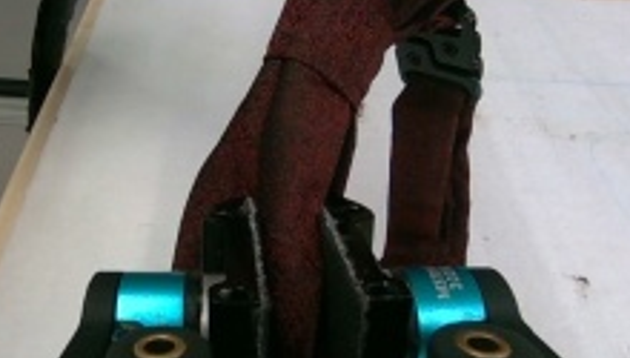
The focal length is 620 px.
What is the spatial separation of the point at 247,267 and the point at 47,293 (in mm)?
191

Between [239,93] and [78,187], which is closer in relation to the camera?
[78,187]

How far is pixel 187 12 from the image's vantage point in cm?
45.4

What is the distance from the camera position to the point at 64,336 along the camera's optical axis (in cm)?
23.0

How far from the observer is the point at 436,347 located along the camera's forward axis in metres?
0.073

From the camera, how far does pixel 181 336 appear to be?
71mm

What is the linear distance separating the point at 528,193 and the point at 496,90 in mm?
101

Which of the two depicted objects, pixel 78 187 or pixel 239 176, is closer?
pixel 239 176

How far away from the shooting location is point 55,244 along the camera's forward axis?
0.872 feet

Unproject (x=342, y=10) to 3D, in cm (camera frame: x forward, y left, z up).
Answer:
(10.0, -0.4, 2.6)

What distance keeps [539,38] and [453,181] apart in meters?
0.382

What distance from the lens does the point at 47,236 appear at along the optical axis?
0.268 meters

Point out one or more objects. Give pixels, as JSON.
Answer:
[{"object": "bow tie", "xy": [336, 55]}]

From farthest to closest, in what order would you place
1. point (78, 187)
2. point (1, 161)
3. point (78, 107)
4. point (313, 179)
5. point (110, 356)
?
point (1, 161) > point (78, 107) > point (78, 187) > point (313, 179) > point (110, 356)

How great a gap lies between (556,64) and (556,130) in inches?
3.31

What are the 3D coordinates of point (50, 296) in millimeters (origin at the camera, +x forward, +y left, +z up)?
(243, 110, -49)

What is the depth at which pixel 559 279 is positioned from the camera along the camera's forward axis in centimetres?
29.3

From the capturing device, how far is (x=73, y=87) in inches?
14.35
